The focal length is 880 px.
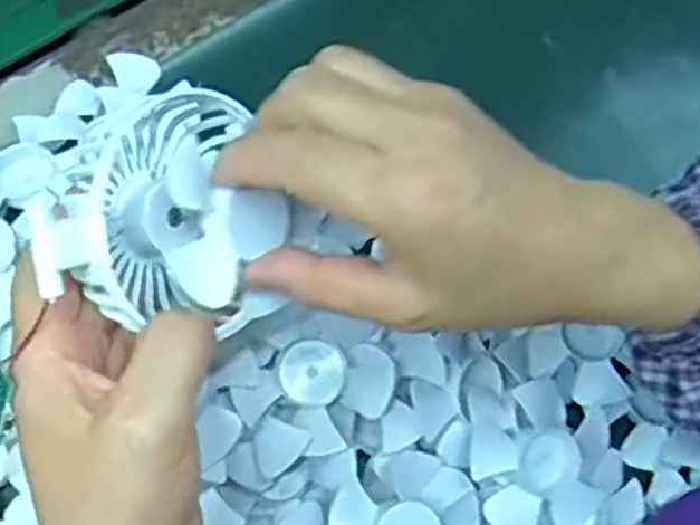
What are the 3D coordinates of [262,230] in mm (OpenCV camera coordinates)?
(-32, -12, 320)

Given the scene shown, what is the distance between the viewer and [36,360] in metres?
0.274

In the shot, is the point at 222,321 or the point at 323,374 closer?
the point at 222,321

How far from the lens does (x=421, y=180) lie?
10.61 inches

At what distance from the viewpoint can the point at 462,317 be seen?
0.293 metres

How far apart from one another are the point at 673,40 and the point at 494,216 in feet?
0.920

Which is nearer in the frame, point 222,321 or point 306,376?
point 222,321

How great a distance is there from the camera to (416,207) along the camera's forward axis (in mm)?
269

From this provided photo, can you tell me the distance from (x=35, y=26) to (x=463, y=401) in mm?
311

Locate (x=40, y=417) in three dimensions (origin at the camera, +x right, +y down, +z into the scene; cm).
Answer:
(-9.5, 4.8, 27.1)

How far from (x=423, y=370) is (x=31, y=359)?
0.185 m

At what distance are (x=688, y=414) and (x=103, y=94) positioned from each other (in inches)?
12.67

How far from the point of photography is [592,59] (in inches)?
19.46

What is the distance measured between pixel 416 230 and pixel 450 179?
0.019 meters

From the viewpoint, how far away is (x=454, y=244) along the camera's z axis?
276 mm

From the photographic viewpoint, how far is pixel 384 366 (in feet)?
1.286

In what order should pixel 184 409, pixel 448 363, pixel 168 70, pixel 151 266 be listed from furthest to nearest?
pixel 168 70 > pixel 448 363 > pixel 151 266 > pixel 184 409

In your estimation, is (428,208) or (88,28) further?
(88,28)

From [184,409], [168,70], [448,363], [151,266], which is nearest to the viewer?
[184,409]

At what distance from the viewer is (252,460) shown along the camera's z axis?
393 millimetres

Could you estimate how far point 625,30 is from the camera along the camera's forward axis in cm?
50.0

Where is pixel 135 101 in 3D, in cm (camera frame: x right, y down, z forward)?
(-11.1, -8.4, 45.6)

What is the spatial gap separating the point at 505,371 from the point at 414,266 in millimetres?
149
